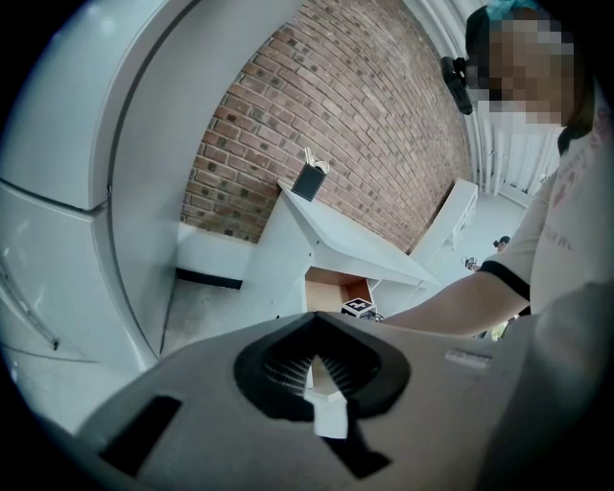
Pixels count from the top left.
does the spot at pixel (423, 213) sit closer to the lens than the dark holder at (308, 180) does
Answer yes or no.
No.

